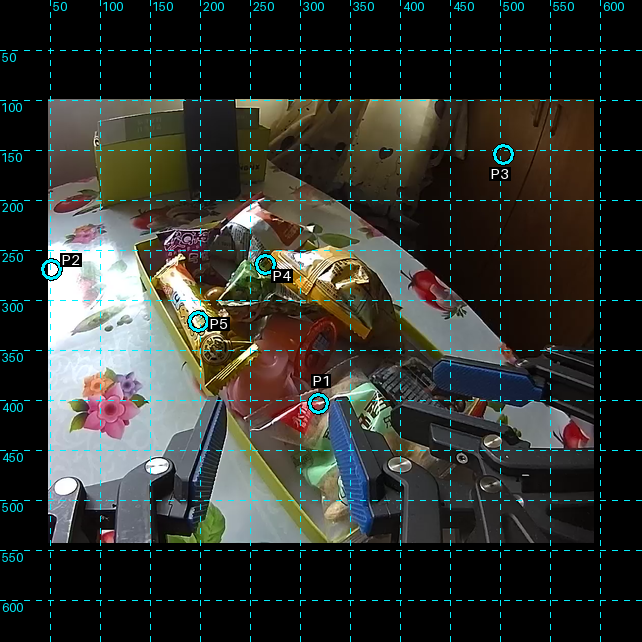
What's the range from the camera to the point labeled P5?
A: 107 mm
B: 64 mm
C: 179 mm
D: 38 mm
C
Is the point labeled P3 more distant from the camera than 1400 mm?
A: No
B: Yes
A
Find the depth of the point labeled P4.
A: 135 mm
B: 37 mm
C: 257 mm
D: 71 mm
C
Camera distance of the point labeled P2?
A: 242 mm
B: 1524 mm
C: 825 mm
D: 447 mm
A
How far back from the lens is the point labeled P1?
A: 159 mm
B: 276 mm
A
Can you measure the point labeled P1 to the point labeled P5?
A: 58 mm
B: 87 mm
B
